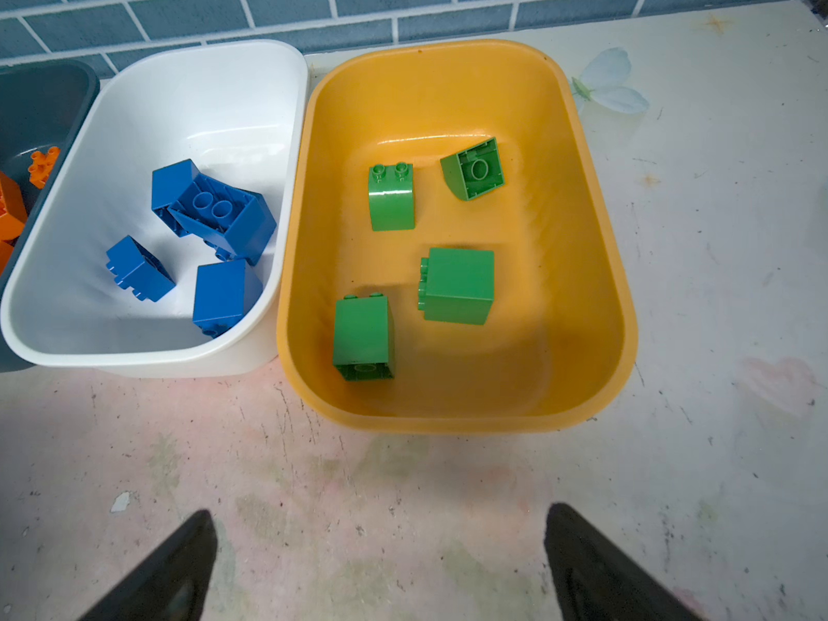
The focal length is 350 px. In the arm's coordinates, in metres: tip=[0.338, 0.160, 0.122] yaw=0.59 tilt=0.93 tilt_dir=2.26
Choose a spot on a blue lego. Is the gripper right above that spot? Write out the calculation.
Blue lego: at (138, 270)
Where the gripper would land: (400, 515)
Offset right in the picture: about -0.171 m
Offset up in the picture: about 0.140 m
Picture right, in the arm's axes = (cos(yaw), sin(yaw)) = (cos(0.59), sin(0.59)) = (0.831, 0.556)
Picture up, in the arm's axes = (-sin(yaw), cos(yaw)) = (-0.556, 0.831)
Move = offset right * picture right + offset up * picture up = -0.171 * (0.831, 0.556) + 0.140 * (-0.556, 0.831) = (-0.220, 0.021) m
New position = tip + move = (0.338, 0.160) + (-0.220, 0.021) = (0.118, 0.181) m
Length of the move = sqrt((-0.220)^2 + 0.021^2) = 0.221 m
Lined up (within 0.02 m)? 0.221 >= 0.02, so no
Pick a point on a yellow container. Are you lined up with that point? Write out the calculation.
Yellow container: at (531, 371)
Where the gripper would land: (400, 515)
Offset right in the picture: about 0.083 m
Offset up in the picture: about 0.072 m
Picture right, in the arm's axes = (cos(yaw), sin(yaw)) = (cos(0.59), sin(0.59)) = (0.831, 0.556)
Picture up, in the arm's axes = (-sin(yaw), cos(yaw)) = (-0.556, 0.831)
Move = offset right * picture right + offset up * picture up = 0.083 * (0.831, 0.556) + 0.072 * (-0.556, 0.831) = (0.029, 0.106) m
New position = tip + move = (0.338, 0.160) + (0.029, 0.106) = (0.367, 0.266) m
Length of the move = sqrt(0.029^2 + 0.106^2) = 0.110 m
Lined up (within 0.02 m)? 0.110 >= 0.02, so no
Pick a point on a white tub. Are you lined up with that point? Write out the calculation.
White tub: at (210, 104)
Where the gripper would land: (400, 515)
Offset right in the picture: about -0.152 m
Offset up in the picture: about 0.301 m
Picture right, in the arm's axes = (cos(yaw), sin(yaw)) = (cos(0.59), sin(0.59)) = (0.831, 0.556)
Picture up, in the arm's axes = (-sin(yaw), cos(yaw)) = (-0.556, 0.831)
Move = offset right * picture right + offset up * picture up = -0.152 * (0.831, 0.556) + 0.301 * (-0.556, 0.831) = (-0.294, 0.166) m
New position = tip + move = (0.338, 0.160) + (-0.294, 0.166) = (0.044, 0.326) m
Length of the move = sqrt((-0.294)^2 + 0.166^2) = 0.338 m
Lined up (within 0.02 m)? 0.338 >= 0.02, so no
